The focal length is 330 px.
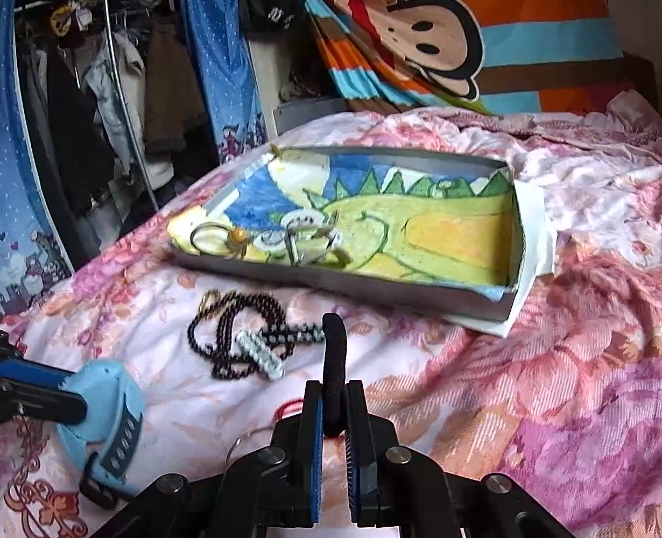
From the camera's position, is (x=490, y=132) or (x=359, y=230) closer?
(x=359, y=230)

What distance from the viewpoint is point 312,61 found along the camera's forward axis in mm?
1352

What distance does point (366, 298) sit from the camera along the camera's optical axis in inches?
10.76

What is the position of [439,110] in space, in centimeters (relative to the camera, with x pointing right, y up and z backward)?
(41.4, 62.0, -112.1)

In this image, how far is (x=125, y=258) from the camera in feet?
1.39

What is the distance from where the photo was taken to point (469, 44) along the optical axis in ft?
3.86

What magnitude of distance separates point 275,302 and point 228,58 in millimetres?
1201

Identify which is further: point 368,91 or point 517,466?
point 368,91

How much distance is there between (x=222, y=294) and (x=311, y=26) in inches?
53.74

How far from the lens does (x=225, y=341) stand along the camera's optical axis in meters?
0.25

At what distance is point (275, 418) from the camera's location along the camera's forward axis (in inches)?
7.39

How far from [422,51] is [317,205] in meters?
1.36

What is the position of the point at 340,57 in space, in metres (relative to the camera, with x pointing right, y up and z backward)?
(0.041, 0.886, -1.173)

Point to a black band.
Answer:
[334, 358]

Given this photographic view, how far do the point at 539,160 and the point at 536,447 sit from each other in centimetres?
66.7

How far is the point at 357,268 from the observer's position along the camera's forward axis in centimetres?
29.8

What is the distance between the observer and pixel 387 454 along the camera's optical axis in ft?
0.25
